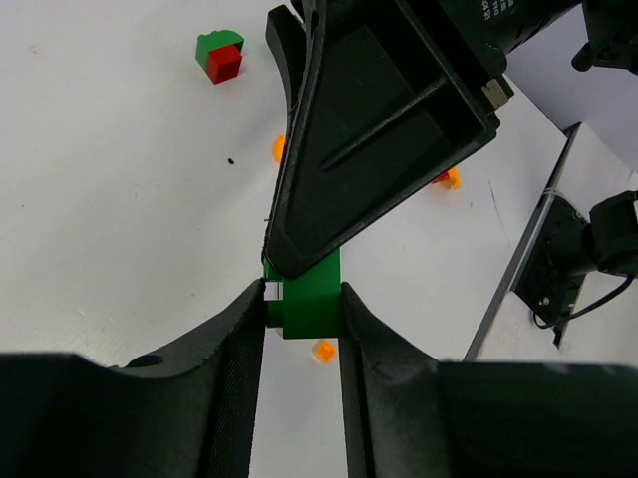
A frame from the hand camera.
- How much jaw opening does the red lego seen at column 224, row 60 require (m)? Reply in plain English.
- Roughly 0.042 m.
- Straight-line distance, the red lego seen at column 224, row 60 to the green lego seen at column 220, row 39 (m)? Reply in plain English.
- Straight line: 0.026 m.
